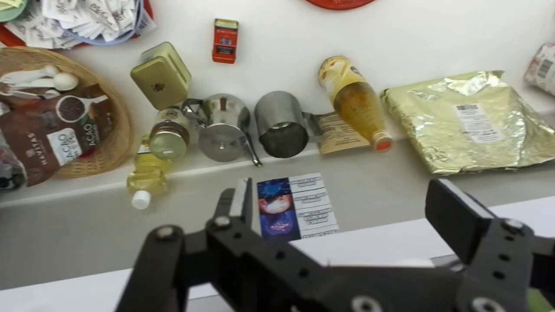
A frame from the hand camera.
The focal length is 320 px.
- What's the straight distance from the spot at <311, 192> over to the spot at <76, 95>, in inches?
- 18.7 inches
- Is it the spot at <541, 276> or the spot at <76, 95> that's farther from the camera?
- The spot at <76, 95>
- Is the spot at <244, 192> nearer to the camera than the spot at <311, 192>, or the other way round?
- The spot at <244, 192>
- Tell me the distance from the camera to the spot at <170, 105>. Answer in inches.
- 23.5 inches
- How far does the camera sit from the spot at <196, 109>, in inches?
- 25.5 inches
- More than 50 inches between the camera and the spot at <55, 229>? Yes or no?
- No
